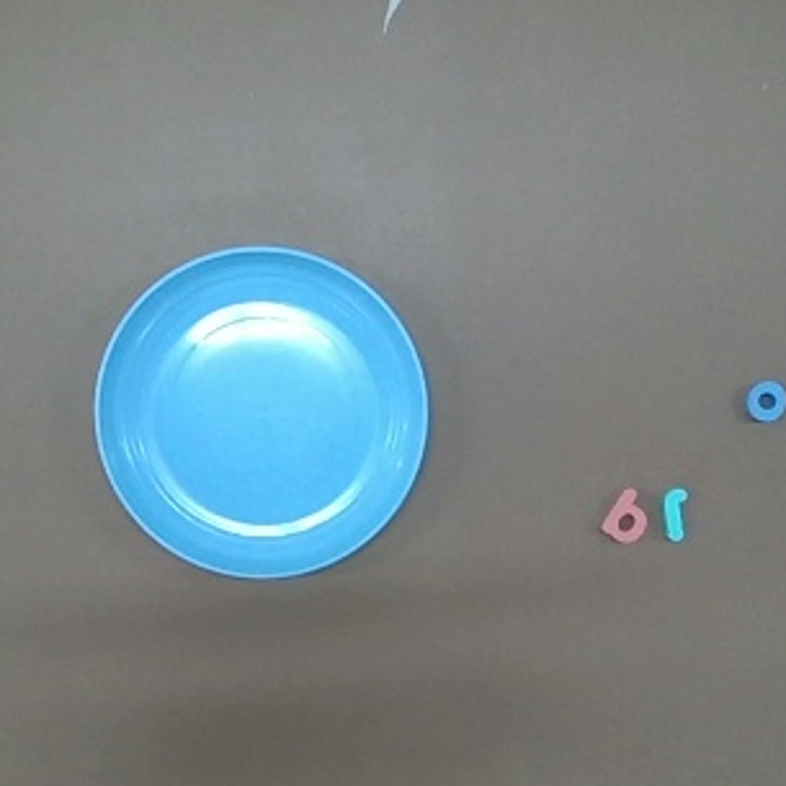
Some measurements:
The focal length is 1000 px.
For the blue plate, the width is 8 inches.
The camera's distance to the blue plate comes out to 24 inches.
